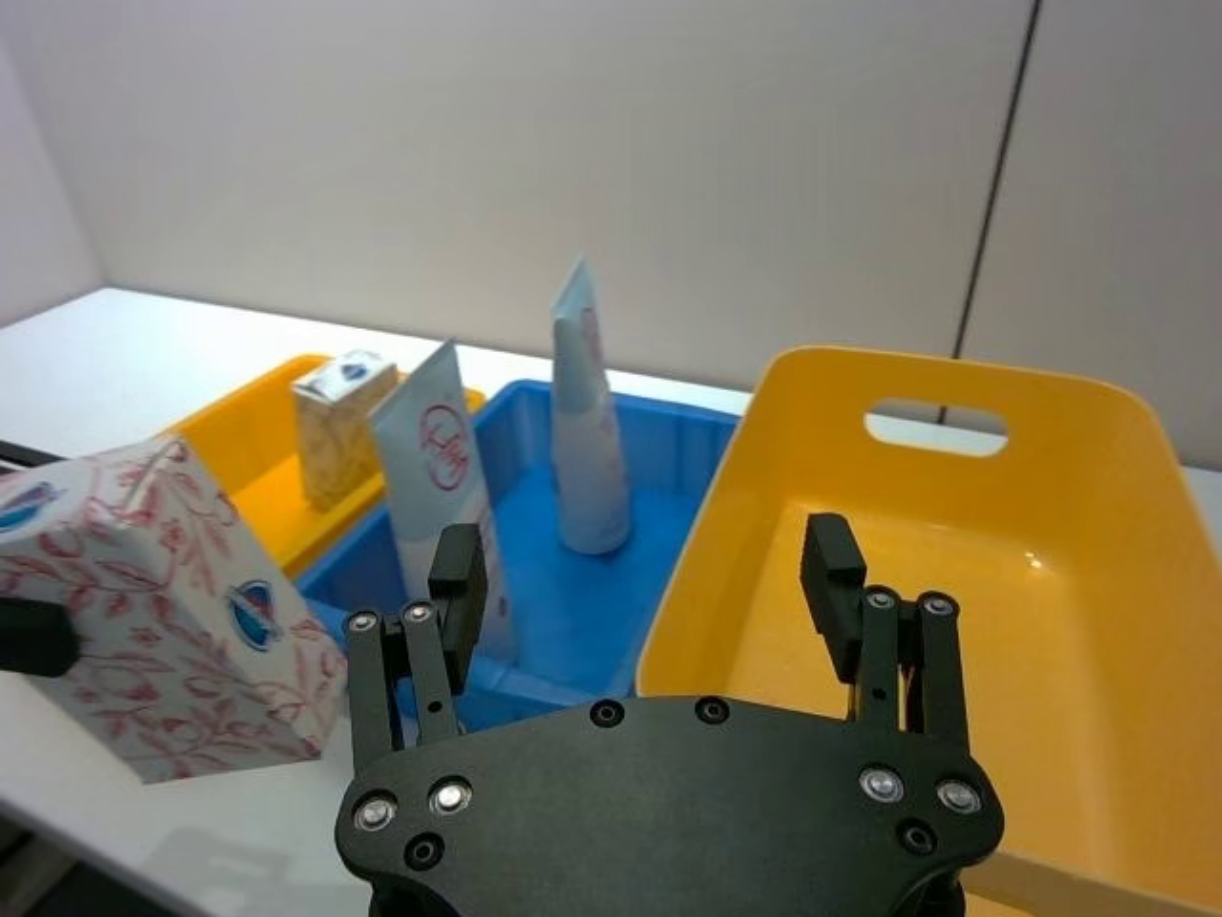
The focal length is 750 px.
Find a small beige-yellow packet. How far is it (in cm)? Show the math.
Location: (342, 426)
Edges: (313, 504), (355, 349)
Span in the image = √((355 - 313)² + (504 - 349)²) = 161 px
Real span ≈ 10.1 cm
Distance = focal length × real span / span in the image = 750 × 10.1 / 161 = 47.0 cm
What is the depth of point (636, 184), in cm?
54.7
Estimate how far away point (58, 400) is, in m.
0.65
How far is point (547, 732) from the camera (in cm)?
11.7
